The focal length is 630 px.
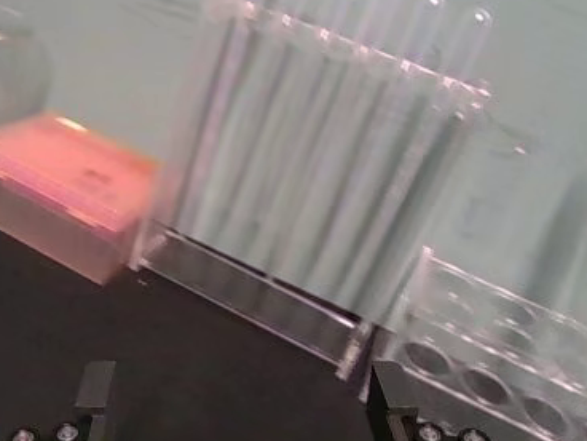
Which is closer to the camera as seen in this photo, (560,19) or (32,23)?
(560,19)

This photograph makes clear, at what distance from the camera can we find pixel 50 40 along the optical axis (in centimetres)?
43.8

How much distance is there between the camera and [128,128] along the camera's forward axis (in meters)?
0.449

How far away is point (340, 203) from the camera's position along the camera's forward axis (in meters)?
0.426

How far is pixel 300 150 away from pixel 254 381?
15.0 cm

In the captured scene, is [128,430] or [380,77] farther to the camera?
[380,77]

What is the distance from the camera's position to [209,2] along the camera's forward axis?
1.303 feet

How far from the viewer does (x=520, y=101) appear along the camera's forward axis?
37.8cm

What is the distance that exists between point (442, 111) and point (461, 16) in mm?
54

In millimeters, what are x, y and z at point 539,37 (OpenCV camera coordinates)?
(136, -102, 361)

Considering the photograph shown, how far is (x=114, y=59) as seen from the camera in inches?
16.98

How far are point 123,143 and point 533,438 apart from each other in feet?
1.070

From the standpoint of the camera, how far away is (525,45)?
1.197 feet

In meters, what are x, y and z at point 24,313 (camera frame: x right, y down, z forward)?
(-0.150, 0.052, 0.339)

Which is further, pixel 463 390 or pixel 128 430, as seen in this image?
pixel 463 390

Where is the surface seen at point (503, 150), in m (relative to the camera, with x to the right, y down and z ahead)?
(0.124, -0.042, 0.392)

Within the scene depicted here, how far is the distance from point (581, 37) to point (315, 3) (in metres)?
0.149

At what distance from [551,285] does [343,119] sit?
0.166m

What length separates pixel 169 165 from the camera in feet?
1.459

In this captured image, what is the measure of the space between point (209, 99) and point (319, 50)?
0.281 ft

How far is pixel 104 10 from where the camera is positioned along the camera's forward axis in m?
0.419
